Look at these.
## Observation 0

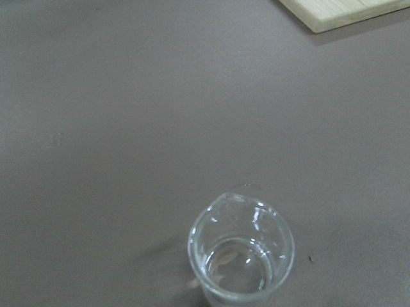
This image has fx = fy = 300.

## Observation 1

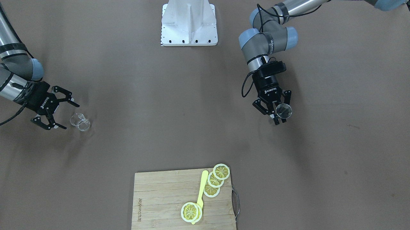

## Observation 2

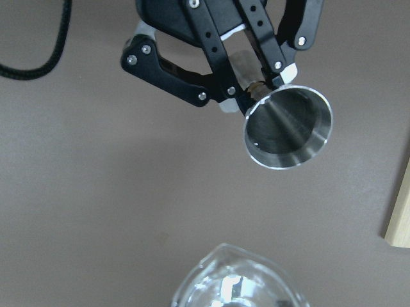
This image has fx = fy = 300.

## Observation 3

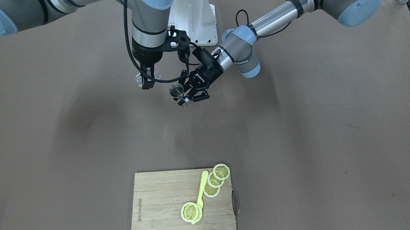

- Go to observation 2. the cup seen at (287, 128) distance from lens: 0.179 m
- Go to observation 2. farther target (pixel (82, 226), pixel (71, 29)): Pixel (82, 226)
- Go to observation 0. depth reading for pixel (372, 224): 0.204 m
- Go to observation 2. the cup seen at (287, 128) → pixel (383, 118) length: 0.242 m
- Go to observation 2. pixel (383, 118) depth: 0.355 m
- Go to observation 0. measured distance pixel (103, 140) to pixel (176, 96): 0.080 m
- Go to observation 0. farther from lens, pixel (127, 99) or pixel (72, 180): Pixel (127, 99)
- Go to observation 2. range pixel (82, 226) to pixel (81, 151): 0.104 m
